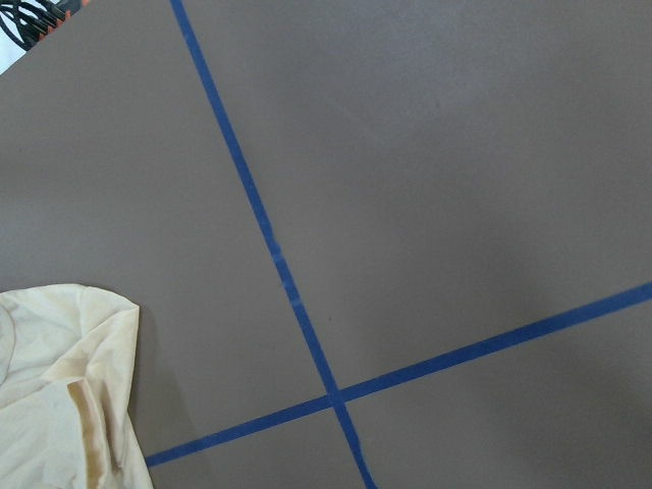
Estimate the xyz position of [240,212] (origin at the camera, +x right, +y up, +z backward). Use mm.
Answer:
(-70, 25, -381)

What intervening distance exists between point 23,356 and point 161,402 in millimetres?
167

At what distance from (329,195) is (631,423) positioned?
0.814 ft

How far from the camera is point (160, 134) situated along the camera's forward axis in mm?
406

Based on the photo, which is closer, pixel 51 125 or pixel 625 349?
pixel 625 349

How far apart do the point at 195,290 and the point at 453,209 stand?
22.1 centimetres

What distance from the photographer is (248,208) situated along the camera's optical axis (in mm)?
379

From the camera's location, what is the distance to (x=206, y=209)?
392mm

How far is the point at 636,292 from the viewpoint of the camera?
0.291 m

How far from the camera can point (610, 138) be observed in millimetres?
292

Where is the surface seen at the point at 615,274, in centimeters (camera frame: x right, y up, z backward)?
(18.0, -2.0, -29.4)

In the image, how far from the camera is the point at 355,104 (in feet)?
1.137

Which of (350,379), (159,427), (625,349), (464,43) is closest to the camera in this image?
(625,349)

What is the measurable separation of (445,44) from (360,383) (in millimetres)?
249

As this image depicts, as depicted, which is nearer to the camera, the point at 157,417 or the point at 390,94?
the point at 390,94

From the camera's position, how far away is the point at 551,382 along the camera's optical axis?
0.308 m

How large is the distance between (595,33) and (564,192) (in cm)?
10.0

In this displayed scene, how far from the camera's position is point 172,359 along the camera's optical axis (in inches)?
16.02

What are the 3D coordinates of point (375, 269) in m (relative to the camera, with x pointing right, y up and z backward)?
(0.035, -0.019, -0.344)

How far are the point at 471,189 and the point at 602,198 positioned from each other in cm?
7.9

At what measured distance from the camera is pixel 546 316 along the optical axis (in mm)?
307

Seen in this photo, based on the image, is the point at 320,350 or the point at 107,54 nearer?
the point at 320,350

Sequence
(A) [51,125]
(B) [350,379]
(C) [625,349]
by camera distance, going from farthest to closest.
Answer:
(A) [51,125] > (B) [350,379] > (C) [625,349]
